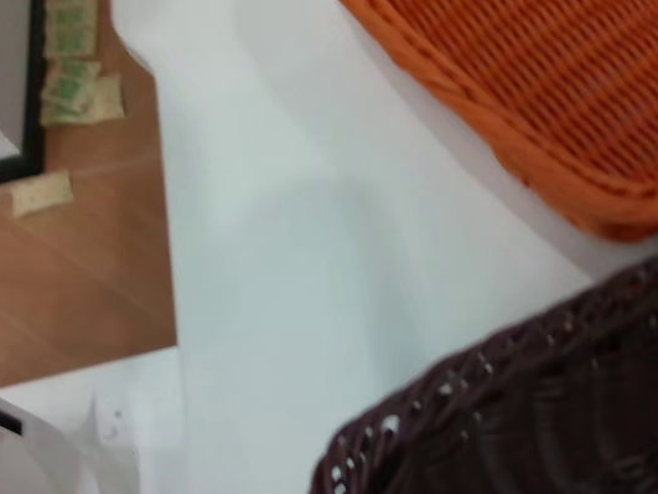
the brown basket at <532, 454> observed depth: 26 cm
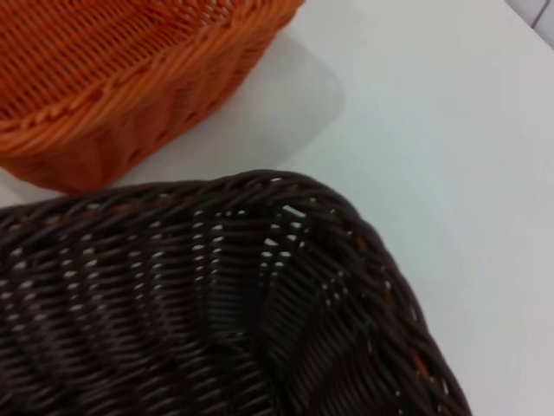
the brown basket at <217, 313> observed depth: 24 cm
